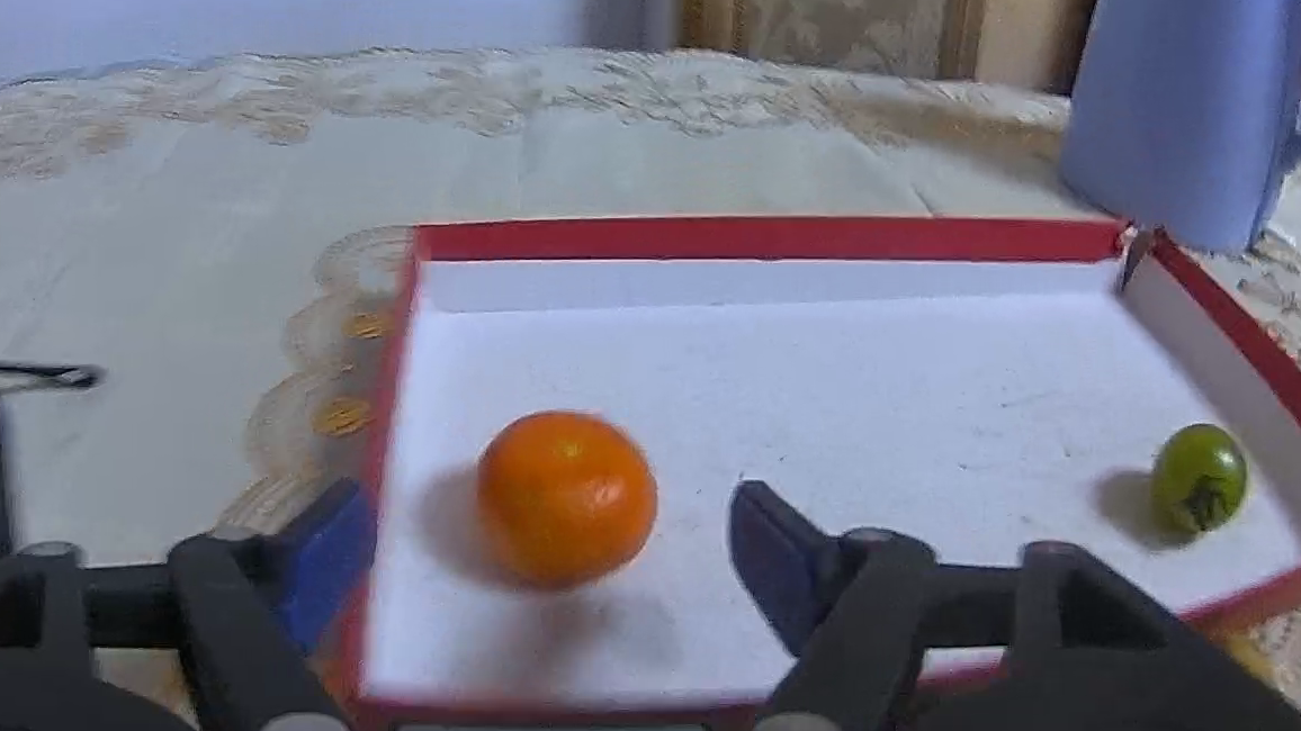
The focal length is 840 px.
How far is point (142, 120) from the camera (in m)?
0.49
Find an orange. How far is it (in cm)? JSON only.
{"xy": [567, 498], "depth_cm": 18.1}
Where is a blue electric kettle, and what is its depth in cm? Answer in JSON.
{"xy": [1190, 52], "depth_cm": 34.2}
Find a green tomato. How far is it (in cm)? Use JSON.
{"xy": [1199, 480], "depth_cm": 18.4}
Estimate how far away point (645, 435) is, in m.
0.24
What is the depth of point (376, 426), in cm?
19.9
